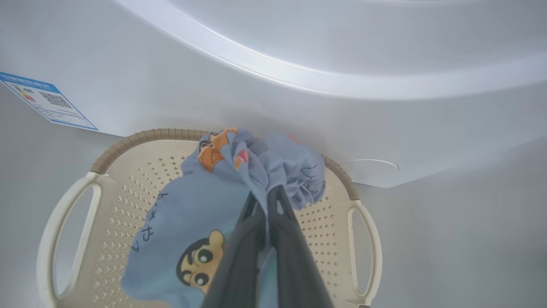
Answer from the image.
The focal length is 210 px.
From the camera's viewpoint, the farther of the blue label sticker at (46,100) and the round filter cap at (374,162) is the round filter cap.
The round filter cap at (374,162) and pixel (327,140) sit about 10.7 centimeters from each other.
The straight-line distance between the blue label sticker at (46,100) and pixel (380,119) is 37.7 centimeters.
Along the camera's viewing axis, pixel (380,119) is 21.6 centimeters out.
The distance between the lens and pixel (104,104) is 22.4 centimeters.
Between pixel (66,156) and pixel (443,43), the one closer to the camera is pixel (443,43).
